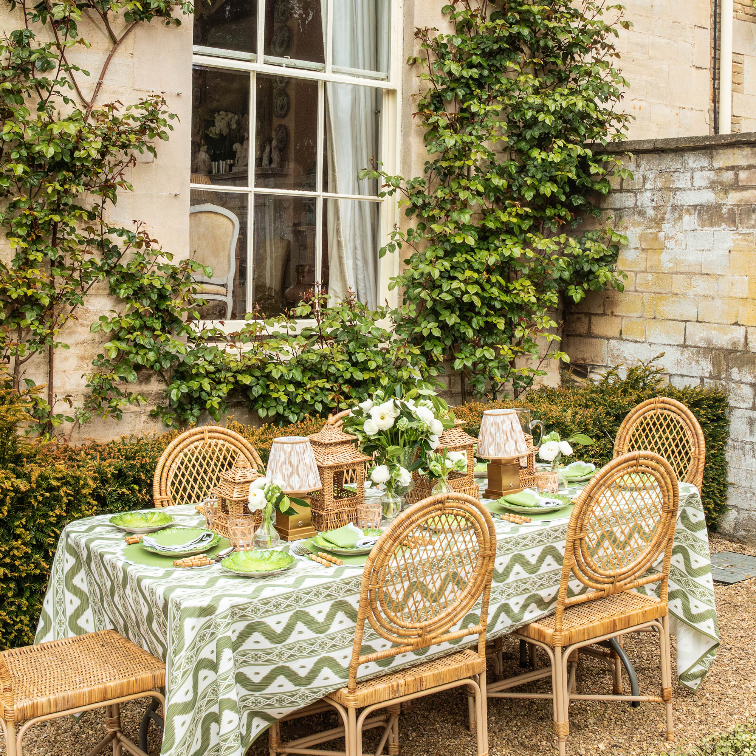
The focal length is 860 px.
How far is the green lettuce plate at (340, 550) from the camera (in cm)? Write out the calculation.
Endpoints: (311, 539), (377, 539)
Physical span: about 20.3 cm
Apparent span = 377 - 311 = 66 px
Distance from the camera = focal length * physical span / apparent span = 860 * 20.3 / 66 = 264.5 cm
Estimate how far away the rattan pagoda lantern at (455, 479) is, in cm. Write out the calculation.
Endpoints: (456, 420), (456, 492)
Physical span: about 26.6 cm
Apparent span = 492 - 420 = 72 px
Distance from the camera = focal length * physical span / apparent span = 860 * 26.6 / 72 = 317.7 cm
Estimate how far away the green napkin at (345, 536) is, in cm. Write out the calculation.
Endpoints: (324, 540), (358, 528)
Physical span: about 11.4 cm
Apparent span = sqrt((358 - 324)^2 + (540 - 528)^2) = 36 px
Distance from the camera = focal length * physical span / apparent span = 860 * 11.4 / 36 = 272.3 cm
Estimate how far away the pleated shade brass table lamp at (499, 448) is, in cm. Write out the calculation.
Endpoints: (493, 409), (508, 494)
Physical span: about 33.3 cm
Apparent span = sqrt((508 - 493)^2 + (494 - 409)^2) = 86 px
Distance from the camera = focal length * physical span / apparent span = 860 * 33.3 / 86 = 333.0 cm
